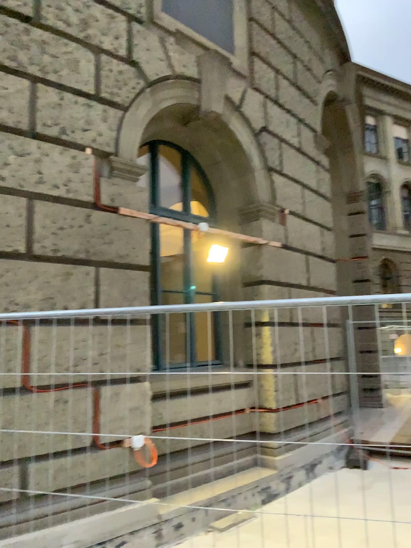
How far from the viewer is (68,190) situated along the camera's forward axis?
12.7ft

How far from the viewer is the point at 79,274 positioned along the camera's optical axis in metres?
3.83

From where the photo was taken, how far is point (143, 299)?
432 centimetres

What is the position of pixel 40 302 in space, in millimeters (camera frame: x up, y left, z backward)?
(-264, 1284, -3568)

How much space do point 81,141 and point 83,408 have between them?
2.29 meters

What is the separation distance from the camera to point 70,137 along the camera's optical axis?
157 inches

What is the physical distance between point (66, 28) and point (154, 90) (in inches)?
39.4

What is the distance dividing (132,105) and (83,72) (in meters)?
0.54

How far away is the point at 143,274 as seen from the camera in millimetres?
4309

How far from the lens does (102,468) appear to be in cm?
359

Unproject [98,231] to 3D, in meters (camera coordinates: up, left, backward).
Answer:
(0.32, 0.93, -4.00)

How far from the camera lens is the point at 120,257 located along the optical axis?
412cm

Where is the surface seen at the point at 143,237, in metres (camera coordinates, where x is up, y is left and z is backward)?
(0.29, 0.58, -4.34)

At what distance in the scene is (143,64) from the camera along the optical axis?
4.63 m

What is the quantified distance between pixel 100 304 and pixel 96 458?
4.02 feet

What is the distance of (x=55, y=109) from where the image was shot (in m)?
3.92
